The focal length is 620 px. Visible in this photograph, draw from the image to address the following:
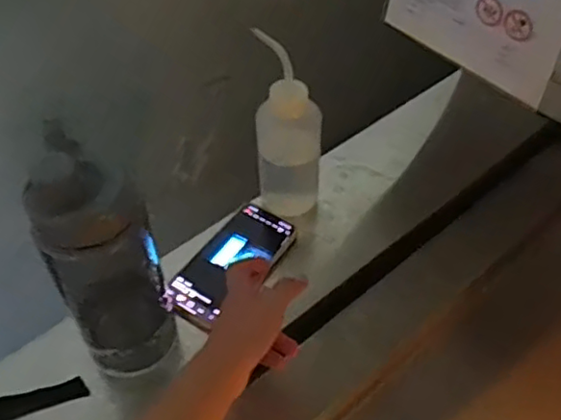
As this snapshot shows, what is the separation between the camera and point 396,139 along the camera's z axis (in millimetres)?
840

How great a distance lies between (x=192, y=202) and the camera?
5.261ft

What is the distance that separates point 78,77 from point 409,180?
820mm

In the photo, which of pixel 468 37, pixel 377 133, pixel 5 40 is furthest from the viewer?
pixel 5 40

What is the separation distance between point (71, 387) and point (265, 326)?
21.8 centimetres

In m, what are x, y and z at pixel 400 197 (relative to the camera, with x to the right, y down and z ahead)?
(0.199, -0.021, 1.021)

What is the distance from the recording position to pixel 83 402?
2.008 feet

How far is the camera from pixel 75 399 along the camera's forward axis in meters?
0.614

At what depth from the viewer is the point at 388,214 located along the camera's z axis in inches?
40.29

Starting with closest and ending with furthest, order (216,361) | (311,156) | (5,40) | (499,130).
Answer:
(216,361) < (311,156) < (499,130) < (5,40)

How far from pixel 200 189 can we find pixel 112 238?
110.5cm

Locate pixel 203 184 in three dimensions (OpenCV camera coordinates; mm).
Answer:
(-193, -65, 1590)

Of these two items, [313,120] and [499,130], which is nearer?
[313,120]

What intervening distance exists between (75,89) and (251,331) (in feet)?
3.567

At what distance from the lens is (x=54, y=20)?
1350 millimetres

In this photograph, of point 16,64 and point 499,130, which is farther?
point 16,64

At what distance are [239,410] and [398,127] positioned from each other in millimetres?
441

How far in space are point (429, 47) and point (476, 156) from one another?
322 mm

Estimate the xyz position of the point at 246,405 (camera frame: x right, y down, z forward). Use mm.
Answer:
(-34, 197, 633)

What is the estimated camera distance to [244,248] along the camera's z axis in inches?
28.38

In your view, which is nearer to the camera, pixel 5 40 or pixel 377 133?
pixel 377 133

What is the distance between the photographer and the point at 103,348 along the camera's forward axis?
630 mm

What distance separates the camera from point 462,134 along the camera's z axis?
97.7cm
